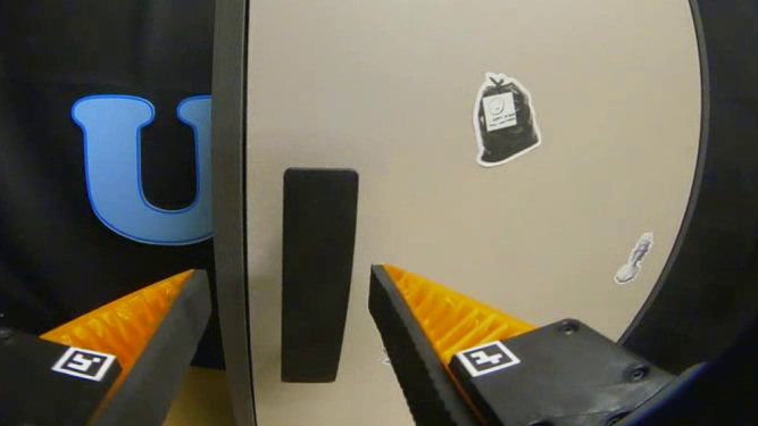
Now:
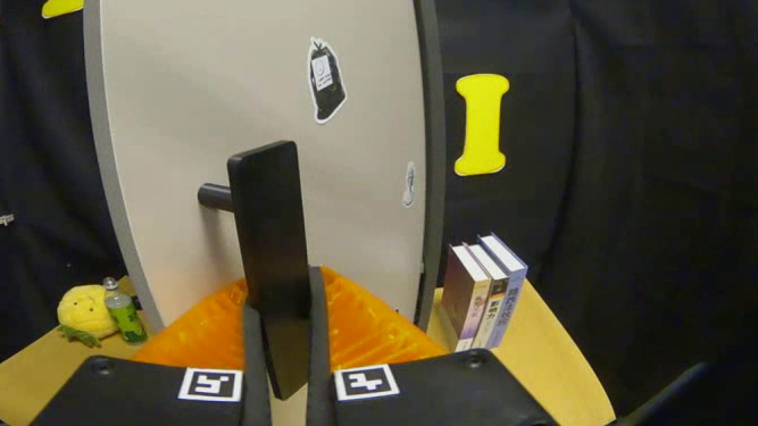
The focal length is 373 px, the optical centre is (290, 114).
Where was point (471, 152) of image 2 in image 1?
hidden
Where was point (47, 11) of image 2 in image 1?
out of view
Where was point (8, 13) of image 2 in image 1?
out of view
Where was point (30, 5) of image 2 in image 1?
out of view
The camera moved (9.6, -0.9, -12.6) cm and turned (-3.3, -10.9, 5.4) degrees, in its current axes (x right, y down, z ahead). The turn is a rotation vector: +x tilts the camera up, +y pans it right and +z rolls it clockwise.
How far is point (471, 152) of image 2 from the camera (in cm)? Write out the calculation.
In image 1: hidden, so can't triangulate
Depth by eye ≈ 51.6 cm
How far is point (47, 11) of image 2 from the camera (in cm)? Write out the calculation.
In image 1: out of view, so can't triangulate
Depth by eye ≈ 56.4 cm
